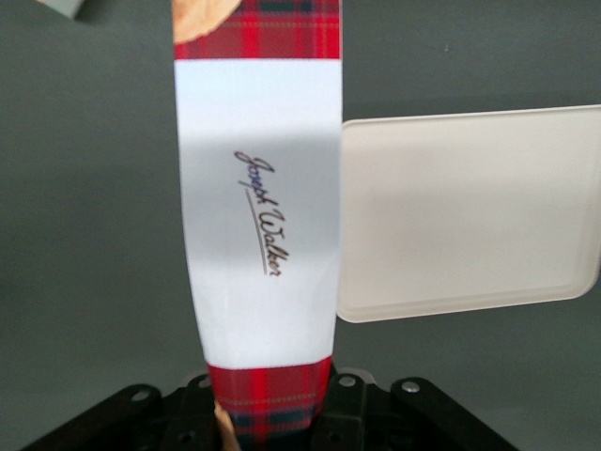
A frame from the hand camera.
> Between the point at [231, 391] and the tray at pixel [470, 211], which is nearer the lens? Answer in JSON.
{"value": "point at [231, 391]"}
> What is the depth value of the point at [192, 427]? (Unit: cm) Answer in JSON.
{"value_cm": 9}
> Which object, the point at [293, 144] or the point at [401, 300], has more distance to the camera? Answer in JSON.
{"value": "point at [401, 300]"}
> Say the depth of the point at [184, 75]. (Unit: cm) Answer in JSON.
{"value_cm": 9}
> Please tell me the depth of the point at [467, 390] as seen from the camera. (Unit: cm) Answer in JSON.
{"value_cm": 55}
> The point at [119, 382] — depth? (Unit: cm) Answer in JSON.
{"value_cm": 50}
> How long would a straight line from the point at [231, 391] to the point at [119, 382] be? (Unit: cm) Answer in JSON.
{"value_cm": 49}
